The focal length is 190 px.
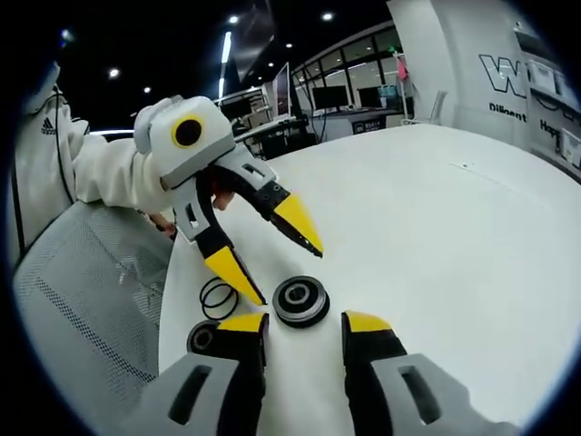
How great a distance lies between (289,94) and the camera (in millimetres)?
631

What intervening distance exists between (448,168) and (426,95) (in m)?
2.228

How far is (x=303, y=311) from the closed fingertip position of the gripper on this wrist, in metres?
0.002

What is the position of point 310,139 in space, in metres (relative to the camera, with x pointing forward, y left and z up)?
(2.435, -0.159, 1.144)

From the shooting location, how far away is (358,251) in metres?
0.188

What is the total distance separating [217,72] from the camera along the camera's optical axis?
3191mm

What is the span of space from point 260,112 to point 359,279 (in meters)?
4.414

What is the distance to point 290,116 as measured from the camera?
67.1 cm

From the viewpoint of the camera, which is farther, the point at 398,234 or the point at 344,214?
the point at 344,214

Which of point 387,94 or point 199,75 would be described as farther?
point 199,75

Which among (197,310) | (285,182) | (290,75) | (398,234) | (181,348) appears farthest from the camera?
(290,75)

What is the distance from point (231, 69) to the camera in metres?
3.315

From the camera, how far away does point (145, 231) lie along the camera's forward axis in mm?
258

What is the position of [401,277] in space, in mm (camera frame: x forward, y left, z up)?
(146, -89, -47)

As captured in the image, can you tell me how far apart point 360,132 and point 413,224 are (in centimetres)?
211.9

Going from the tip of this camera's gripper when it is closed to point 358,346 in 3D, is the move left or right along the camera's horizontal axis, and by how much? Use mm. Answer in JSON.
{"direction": "right", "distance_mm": 21}

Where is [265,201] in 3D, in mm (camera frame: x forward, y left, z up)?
(142, 25, 17)

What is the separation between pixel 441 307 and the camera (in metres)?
0.109

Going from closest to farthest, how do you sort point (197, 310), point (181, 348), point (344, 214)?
1. point (181, 348)
2. point (197, 310)
3. point (344, 214)

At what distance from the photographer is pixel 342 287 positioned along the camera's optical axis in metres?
0.156

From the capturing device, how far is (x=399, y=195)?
0.836 feet

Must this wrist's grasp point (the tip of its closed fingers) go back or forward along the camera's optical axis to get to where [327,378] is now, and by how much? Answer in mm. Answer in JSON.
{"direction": "back", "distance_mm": 31}

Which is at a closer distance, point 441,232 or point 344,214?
point 441,232

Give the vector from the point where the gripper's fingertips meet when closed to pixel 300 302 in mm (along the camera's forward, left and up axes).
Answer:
(6, 3, 5)

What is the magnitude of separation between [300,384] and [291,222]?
11.6cm

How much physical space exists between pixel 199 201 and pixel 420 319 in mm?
199

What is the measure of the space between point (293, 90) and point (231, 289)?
0.756m
